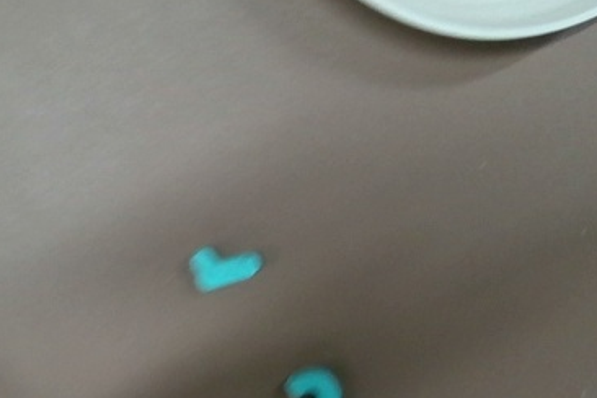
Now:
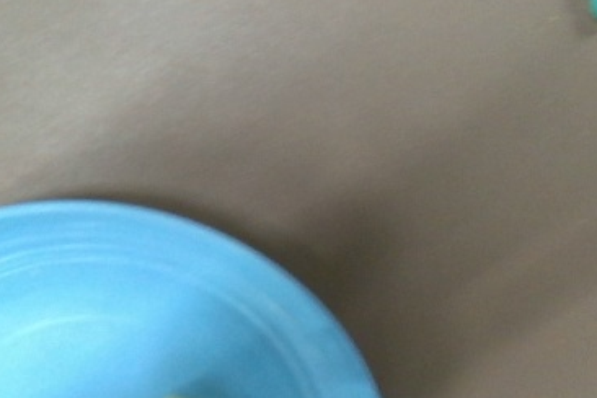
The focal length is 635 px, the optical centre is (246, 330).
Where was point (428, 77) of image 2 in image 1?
[70, 305]
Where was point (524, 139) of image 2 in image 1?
[144, 359]
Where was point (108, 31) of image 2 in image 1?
out of view
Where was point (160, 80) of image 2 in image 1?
out of view
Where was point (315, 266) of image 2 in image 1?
out of view
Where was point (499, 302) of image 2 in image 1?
out of view
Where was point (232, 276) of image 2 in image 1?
out of view
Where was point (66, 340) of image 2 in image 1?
out of view
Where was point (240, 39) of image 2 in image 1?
out of view
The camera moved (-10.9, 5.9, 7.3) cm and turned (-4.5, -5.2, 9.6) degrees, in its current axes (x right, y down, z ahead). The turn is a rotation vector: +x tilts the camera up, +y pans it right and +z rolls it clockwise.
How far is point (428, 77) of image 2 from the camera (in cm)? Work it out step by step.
Match in image 1: (70, 305)
Lens distortion: small
Without the rotation = (70, 305) rotated by (4.5, 5.2, -9.6) degrees = (124, 281)
Disparity in x = 124 − 428 = -304 px
Pixels from centre = 124 − 246 = -122 px
Depth = (focal length × move right − pixels from centre × move ahead) / disparity = (635 × (-10.9) − (-122) × 7.3) / (-304) = (-6921.5 − (-890.6)) / (-304) = -6030.9 / (-304) = 19.8 cm
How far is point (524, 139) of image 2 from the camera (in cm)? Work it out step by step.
Match in image 1: (144, 359)
Lens distortion: small
Without the rotation = (144, 359) rotated by (4.5, 5.2, -9.6) degrees = (204, 321)
Disparity in x = 204 − 524 = -320 px
Pixels from centre = 204 − 246 = -42 px
Depth = (focal length × move right − pixels from centre × move ahead) / disparity = (635 × (-10.9) − (-42) × 7.3) / (-320) = (-6921.5 − (-306.6)) / (-320) = -6614.9 / (-320) = 20.7 cm
